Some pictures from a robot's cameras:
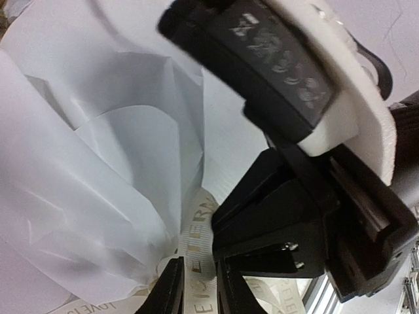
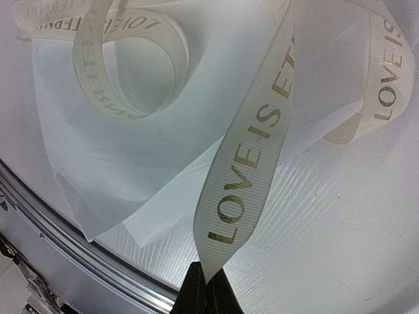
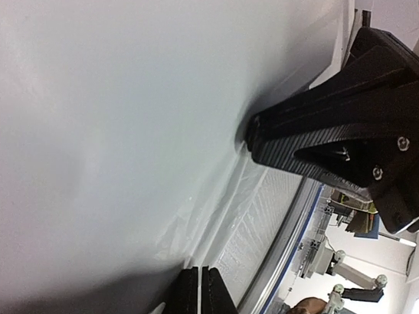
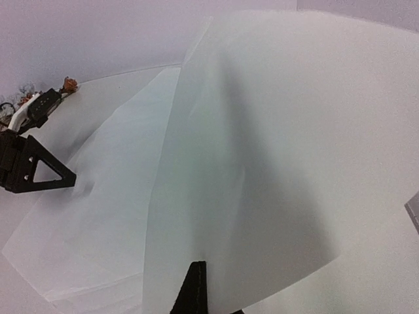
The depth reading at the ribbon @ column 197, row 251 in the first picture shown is 10.4 cm.
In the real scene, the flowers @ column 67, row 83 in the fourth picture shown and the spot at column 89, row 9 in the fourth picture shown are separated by 22.4 cm, point to point.
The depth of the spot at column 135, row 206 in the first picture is 11.0 cm.
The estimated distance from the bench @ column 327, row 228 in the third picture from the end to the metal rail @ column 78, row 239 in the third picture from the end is 30.7 cm.
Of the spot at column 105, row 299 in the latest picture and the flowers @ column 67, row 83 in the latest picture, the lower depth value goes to the spot at column 105, row 299 in the latest picture.
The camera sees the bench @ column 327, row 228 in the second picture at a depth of 15.3 cm.
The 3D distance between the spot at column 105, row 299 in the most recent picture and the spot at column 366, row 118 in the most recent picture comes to 32.0 cm.
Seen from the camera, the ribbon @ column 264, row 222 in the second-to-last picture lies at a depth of 17.4 cm.
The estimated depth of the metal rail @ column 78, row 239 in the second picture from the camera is 27.4 cm.
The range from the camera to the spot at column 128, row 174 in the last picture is 30.5 cm.
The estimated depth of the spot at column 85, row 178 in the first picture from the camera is 9.5 cm.
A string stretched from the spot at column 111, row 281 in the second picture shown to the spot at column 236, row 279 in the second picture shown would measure 29.8 cm.
